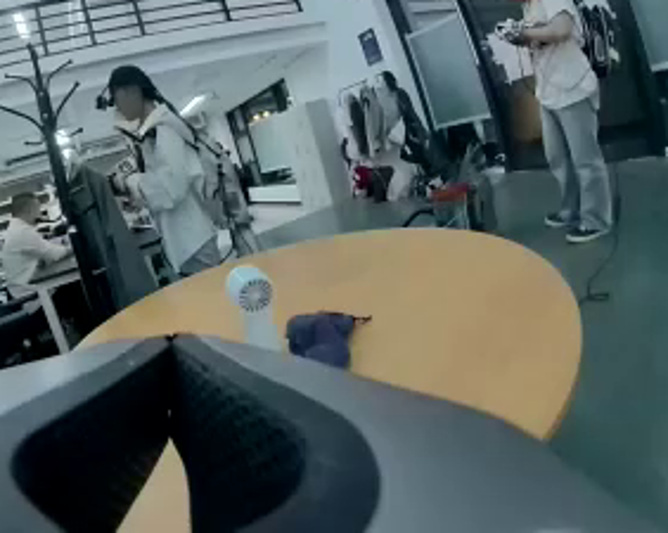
- the spot at x=337, y=197 camera range: 5.16 m
- the spot at x=339, y=72 z distance from camera: 4.52 m
- farther from viewpoint the spot at x=361, y=119 vs the spot at x=505, y=74: the spot at x=361, y=119
